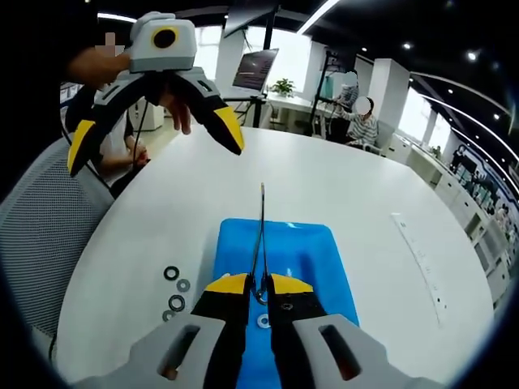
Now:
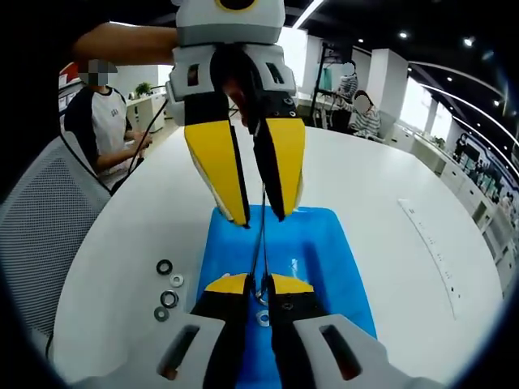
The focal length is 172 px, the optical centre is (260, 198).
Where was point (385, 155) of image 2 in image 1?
[381, 167]
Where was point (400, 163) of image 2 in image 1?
[395, 176]
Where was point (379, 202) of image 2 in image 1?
[371, 216]
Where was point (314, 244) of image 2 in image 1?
[309, 256]
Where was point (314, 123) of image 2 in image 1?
[312, 129]
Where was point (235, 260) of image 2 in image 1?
[237, 266]
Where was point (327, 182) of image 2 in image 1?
[323, 195]
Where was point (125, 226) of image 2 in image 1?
[130, 231]
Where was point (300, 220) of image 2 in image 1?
[298, 234]
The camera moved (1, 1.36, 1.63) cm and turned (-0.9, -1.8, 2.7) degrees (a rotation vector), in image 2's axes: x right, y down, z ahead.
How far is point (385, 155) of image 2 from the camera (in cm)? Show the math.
In image 1: (381, 167)
Lens distortion: too large to triangulate
Estimated depth: about 52.7 cm
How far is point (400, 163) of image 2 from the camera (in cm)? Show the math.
In image 1: (395, 176)
Lens distortion: too large to triangulate
Estimated depth: about 49.8 cm
